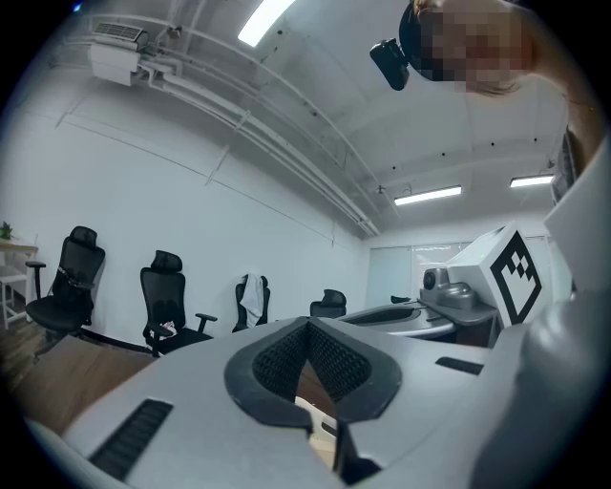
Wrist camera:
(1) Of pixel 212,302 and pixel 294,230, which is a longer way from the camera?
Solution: pixel 294,230
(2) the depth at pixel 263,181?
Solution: 2.09m
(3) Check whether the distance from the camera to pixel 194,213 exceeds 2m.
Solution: no
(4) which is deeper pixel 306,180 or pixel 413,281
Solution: pixel 413,281
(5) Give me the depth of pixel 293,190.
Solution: 2.48m
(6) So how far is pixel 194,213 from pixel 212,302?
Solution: 1.06m
